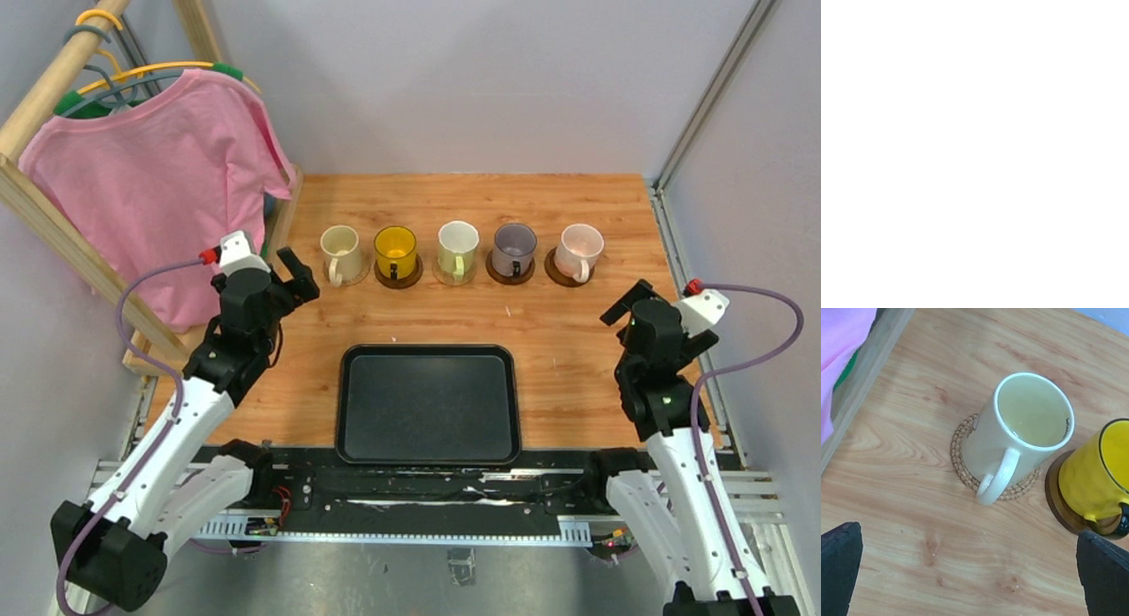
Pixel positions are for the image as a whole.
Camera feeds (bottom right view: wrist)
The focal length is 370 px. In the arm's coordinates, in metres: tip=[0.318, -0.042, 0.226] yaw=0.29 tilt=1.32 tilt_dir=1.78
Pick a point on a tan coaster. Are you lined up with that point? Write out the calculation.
Tan coaster: at (959, 458)
Spot straight below the gripper: (893, 602)
Offset right in the image: about 0.052 m
Offset up in the image: about 0.154 m
Image right, in the arm's axes = (cos(yaw), sin(yaw)) = (cos(0.29), sin(0.29)) = (0.958, 0.286)
Image up, in the arm's axes = (-sin(yaw), cos(yaw)) = (-0.286, 0.958)
Move = offset right * image right + offset up * image up = 0.052 * (0.958, 0.286) + 0.154 * (-0.286, 0.958) = (0.006, 0.162) m
Target = tip + move = (0.318, -0.042) + (0.006, 0.162) = (0.324, 0.120) m
Distance to move = sqrt(0.006^2 + 0.162^2) = 0.162 m
Lined up (within 0.02 m)? 0.162 >= 0.02, so no
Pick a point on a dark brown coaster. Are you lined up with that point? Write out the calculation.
Dark brown coaster: at (1063, 508)
Spot straight below the gripper: (893, 602)
Offset right in the image: about 0.176 m
Offset up in the image: about 0.113 m
Image right, in the arm's axes = (cos(yaw), sin(yaw)) = (cos(0.29), sin(0.29)) = (0.958, 0.286)
Image up, in the arm's axes = (-sin(yaw), cos(yaw)) = (-0.286, 0.958)
Move = offset right * image right + offset up * image up = 0.176 * (0.958, 0.286) + 0.113 * (-0.286, 0.958) = (0.136, 0.159) m
Target = tip + move = (0.318, -0.042) + (0.136, 0.159) = (0.454, 0.117) m
Distance to move = sqrt(0.136^2 + 0.159^2) = 0.209 m
Lined up (within 0.02 m)? 0.209 >= 0.02, so no
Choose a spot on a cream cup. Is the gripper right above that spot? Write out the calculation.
Cream cup: at (1025, 422)
Spot straight below the gripper: (893, 602)
Offset right in the image: about 0.112 m
Offset up in the image: about 0.189 m
Image right, in the arm's axes = (cos(yaw), sin(yaw)) = (cos(0.29), sin(0.29)) = (0.958, 0.286)
Image up, in the arm's axes = (-sin(yaw), cos(yaw)) = (-0.286, 0.958)
Move = offset right * image right + offset up * image up = 0.112 * (0.958, 0.286) + 0.189 * (-0.286, 0.958) = (0.053, 0.213) m
Target = tip + move = (0.318, -0.042) + (0.053, 0.213) = (0.371, 0.171) m
Distance to move = sqrt(0.053^2 + 0.213^2) = 0.219 m
Lined up (within 0.02 m)? 0.219 >= 0.02, so no
